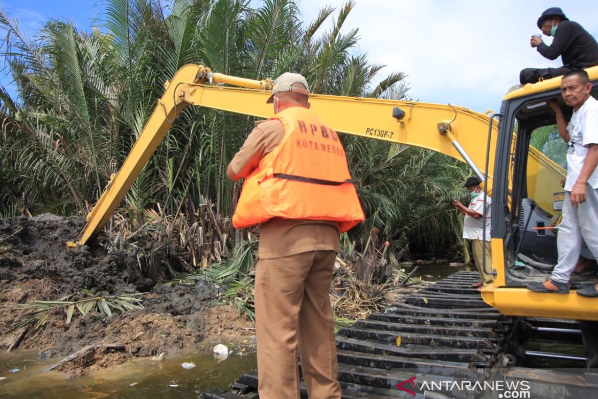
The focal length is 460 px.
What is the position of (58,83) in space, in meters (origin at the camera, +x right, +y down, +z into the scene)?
(-5.16, -2.50, 9.78)

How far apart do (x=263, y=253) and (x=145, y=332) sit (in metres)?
3.77

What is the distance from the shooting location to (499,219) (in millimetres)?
3196

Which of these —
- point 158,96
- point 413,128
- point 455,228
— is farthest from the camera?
point 455,228

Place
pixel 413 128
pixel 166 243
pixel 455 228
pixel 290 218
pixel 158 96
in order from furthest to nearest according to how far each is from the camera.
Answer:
pixel 455 228 → pixel 158 96 → pixel 166 243 → pixel 413 128 → pixel 290 218

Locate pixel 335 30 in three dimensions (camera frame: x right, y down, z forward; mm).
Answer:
(874, -4087, 11075)

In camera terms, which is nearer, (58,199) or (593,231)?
(593,231)

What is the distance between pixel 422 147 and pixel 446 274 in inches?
319

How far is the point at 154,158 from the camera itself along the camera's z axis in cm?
976

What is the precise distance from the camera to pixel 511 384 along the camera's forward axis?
2594mm

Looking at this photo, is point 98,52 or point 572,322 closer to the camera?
point 572,322

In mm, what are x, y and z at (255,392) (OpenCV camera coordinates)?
(-301, 1327, 3126)

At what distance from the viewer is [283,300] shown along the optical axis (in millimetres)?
2349

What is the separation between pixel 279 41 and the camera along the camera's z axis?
9.19 meters

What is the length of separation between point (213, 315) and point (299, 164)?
4405 mm

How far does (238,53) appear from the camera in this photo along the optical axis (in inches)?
362

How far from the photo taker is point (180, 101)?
6.35 metres

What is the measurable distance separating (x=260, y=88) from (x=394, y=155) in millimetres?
6623

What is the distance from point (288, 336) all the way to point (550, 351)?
12.2ft

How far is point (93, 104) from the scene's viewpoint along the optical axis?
9.76 meters

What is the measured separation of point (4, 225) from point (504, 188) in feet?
24.0

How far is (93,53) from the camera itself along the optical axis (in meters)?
9.93

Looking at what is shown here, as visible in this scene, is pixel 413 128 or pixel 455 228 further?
pixel 455 228
